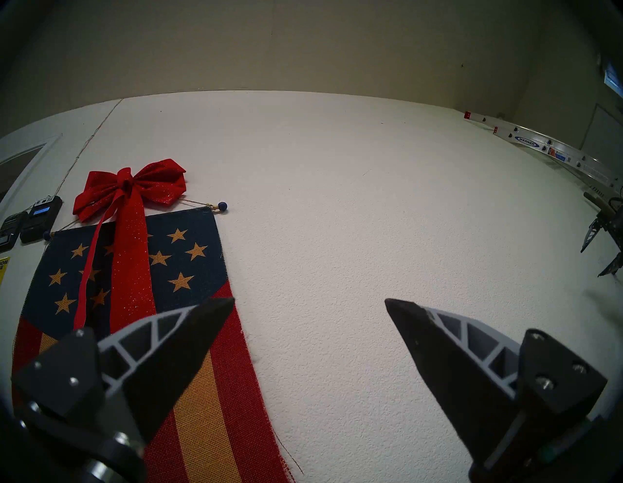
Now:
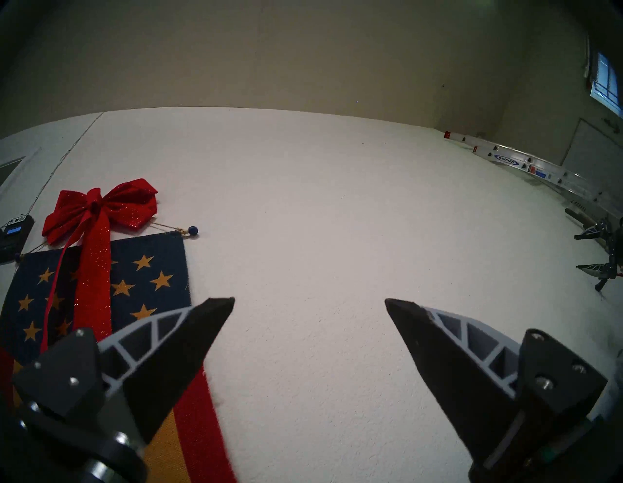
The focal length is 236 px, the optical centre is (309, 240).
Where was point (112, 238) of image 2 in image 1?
[146, 213]
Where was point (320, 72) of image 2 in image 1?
[337, 52]
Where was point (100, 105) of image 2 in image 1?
[118, 92]
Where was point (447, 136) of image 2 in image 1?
[467, 117]
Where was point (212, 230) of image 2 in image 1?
[240, 206]
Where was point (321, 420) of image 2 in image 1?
[350, 377]
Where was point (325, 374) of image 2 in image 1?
[353, 336]
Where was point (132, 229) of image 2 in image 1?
[164, 205]
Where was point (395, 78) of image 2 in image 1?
[413, 57]
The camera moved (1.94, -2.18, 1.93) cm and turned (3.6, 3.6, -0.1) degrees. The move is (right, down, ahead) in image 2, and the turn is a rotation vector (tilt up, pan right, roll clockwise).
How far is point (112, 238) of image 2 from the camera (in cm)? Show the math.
Same point in image 1: (146, 213)
Lens distortion: too large to triangulate
Depth ≈ 41.1 cm
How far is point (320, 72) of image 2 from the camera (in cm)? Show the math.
Same point in image 1: (337, 52)
Lens distortion: too large to triangulate
Depth ≈ 162.3 cm
